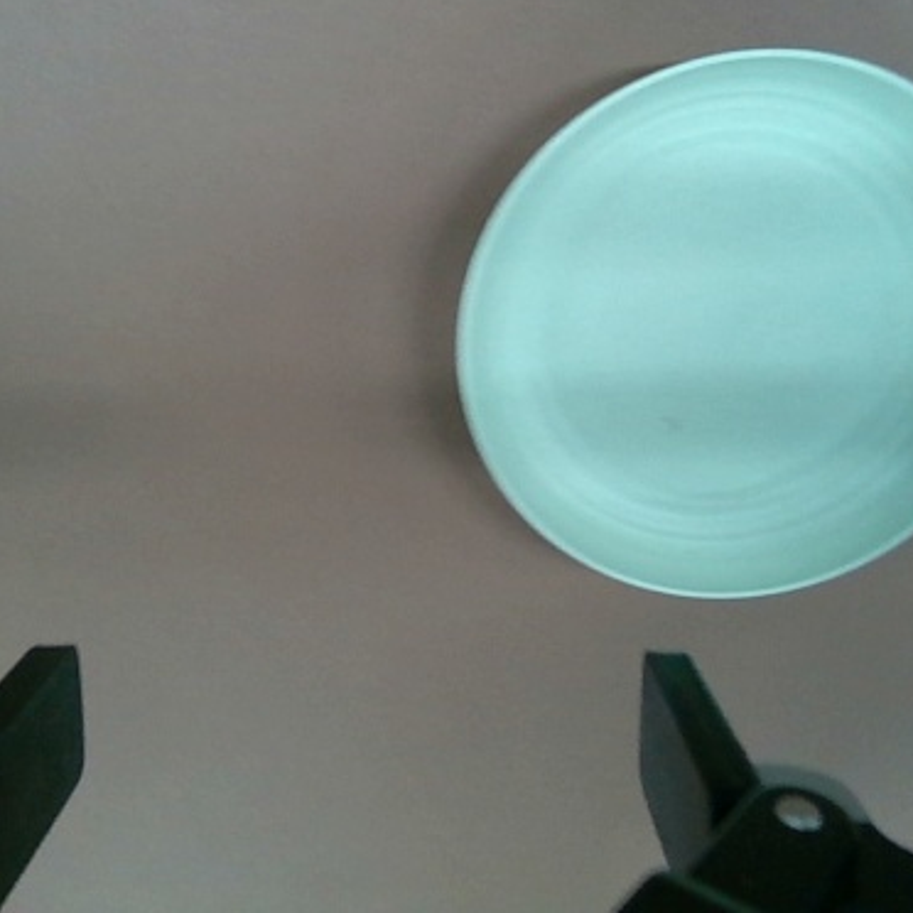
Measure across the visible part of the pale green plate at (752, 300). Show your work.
True size ≈ 22.5 cm
Edge pixels: (748, 52), (748, 595)
Size in pixels = 595 − 52 = 543 px
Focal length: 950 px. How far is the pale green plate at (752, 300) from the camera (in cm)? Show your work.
Depth = focal length × true size ÷ size in pixels = 950 × 22.5 ÷ 543 = 39.4 cm
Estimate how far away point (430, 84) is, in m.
0.37
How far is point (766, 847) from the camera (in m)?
0.10
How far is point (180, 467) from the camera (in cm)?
41.6
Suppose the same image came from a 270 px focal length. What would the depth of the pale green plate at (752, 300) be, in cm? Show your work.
Depth = focal length × true size ÷ size in pixels = 270 × 22.5 ÷ 543 = 11.2 cm
